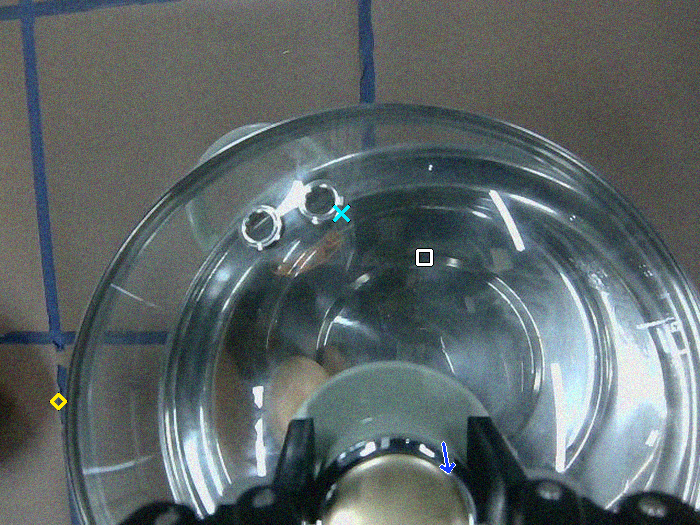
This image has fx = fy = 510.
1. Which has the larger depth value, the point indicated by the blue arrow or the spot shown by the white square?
the spot shown by the white square
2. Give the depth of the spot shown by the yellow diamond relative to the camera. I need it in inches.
15.1 inches
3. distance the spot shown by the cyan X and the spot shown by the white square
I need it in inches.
1.7 inches
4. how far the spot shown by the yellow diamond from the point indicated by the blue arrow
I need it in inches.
14.3 inches
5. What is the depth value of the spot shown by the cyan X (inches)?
8.7 inches
